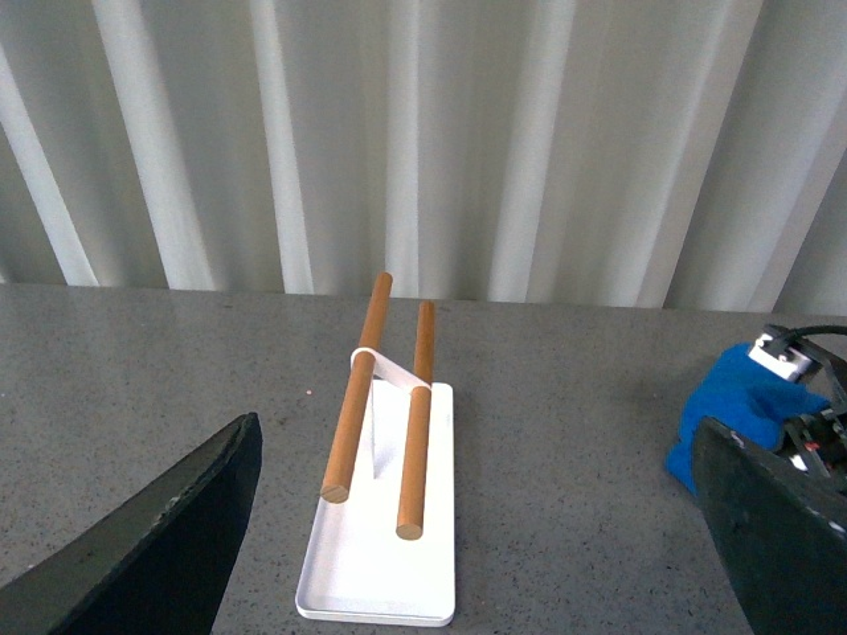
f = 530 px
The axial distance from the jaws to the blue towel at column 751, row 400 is 232 mm.
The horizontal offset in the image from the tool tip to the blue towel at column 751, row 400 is 236 mm right.
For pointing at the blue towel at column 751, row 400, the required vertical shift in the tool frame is down.
